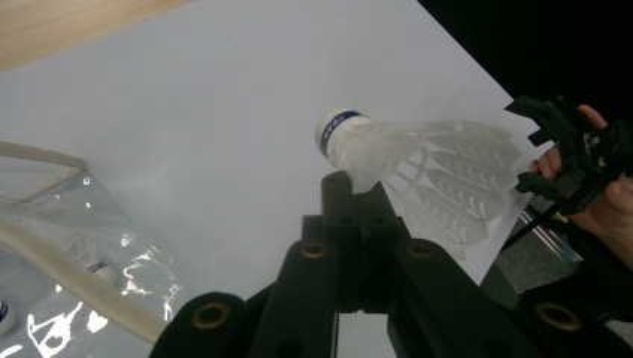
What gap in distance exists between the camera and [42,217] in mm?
267

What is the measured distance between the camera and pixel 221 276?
1.001ft

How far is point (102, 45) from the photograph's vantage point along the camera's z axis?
1.116ft

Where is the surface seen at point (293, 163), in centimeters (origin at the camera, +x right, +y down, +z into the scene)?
(-2.7, -1.8, 37.1)

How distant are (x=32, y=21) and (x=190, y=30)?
0.158m

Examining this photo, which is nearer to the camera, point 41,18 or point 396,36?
point 41,18

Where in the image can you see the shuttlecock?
(403, 158)

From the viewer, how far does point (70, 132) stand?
30.3cm

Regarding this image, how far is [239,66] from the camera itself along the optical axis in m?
0.388

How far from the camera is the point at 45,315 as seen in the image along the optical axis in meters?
0.251

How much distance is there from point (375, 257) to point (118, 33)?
15.63 inches

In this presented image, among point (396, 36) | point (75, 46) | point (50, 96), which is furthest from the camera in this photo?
point (396, 36)

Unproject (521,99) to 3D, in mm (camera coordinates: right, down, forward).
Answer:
(238, -93, 374)

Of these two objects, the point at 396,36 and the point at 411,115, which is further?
the point at 396,36

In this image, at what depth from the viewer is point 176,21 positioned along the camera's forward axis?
37.9 cm

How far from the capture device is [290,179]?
0.362 m

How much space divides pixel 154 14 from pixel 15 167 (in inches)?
9.23

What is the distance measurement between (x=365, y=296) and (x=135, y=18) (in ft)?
1.443
